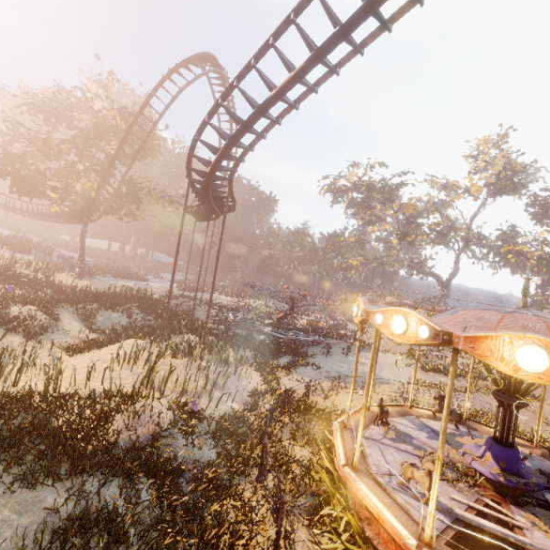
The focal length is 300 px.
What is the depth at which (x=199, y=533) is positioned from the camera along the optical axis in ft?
21.5

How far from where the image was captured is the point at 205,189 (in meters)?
14.4

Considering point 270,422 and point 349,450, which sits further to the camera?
point 270,422

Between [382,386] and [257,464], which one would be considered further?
[382,386]

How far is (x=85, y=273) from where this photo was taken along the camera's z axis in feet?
120

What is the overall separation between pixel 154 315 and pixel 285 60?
69.2ft

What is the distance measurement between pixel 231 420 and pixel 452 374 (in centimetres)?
787

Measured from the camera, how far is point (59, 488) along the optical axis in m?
6.09

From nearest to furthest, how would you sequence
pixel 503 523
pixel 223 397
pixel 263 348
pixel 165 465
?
pixel 165 465 → pixel 503 523 → pixel 223 397 → pixel 263 348

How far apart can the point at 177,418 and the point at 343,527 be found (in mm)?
5404

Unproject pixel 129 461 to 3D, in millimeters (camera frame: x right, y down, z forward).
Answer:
(-3401, 4327, 7114)

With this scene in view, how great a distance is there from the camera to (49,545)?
4.98 metres

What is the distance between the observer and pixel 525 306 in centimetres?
740

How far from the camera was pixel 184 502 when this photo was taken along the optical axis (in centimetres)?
698

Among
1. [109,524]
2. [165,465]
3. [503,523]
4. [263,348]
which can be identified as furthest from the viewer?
[263,348]

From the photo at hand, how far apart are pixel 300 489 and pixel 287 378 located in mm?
7891

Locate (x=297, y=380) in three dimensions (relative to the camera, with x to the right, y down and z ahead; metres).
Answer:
(1.15, 5.52, 15.97)

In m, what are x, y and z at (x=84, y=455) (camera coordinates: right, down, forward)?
(-4.26, 4.01, 6.79)

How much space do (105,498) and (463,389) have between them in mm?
20340

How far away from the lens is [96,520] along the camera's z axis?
5.60 meters

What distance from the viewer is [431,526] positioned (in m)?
5.20

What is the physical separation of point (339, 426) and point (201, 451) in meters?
4.10

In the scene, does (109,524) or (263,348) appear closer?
(109,524)
